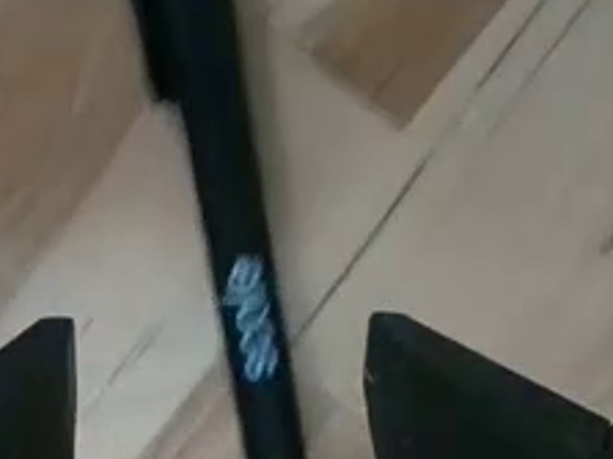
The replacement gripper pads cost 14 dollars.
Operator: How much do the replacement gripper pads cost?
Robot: The replacement gripper pads cost 14 dollars.
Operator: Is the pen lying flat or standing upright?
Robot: Lying flat
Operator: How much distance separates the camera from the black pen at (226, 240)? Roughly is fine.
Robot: Maybe 13 centimeters.
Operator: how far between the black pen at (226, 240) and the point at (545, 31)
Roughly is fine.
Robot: It's about 5 centimeters.
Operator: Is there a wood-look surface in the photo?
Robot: Yes, there is
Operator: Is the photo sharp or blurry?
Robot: The photo is rather blurry, with soft edges and little fine detail.
